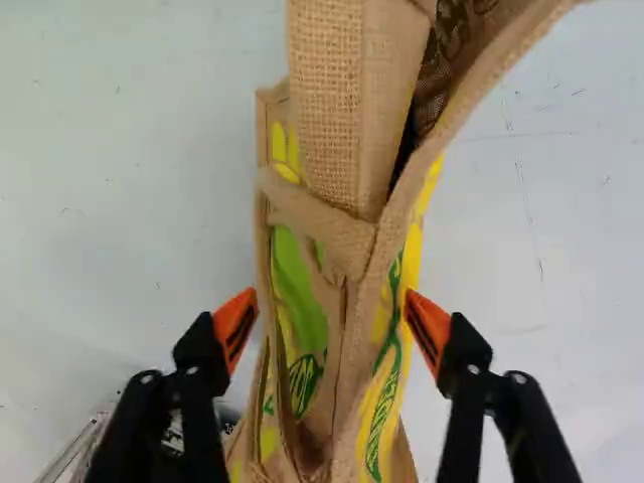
How far into the scene is the spot at pixel [534, 437], counting from the camera?
Options: 165mm | 88mm
=> 88mm
How far into the scene is the spot at pixel [538, 331], counting from the camera?
Options: 430mm | 629mm | 294mm | 920mm
=> 430mm
How far into the scene is the spot at pixel [553, 50], counting from the camera?
Options: 196mm | 277mm | 139mm | 98mm
=> 277mm
How far into the scene is the spot at pixel [98, 72], counting from the camera?
Options: 290mm | 189mm | 80mm | 123mm
=> 290mm
How far into the scene is the spot at pixel [560, 341], counting from the camera?
Options: 158mm | 438mm | 263mm | 94mm
=> 438mm
How far into the scene is the spot at pixel [529, 418], counting from the camera?
Options: 156mm | 94mm | 259mm | 428mm
=> 94mm
What's the distance to the spot at pixel [248, 125] from the camera position?
Options: 573mm | 312mm
=> 312mm
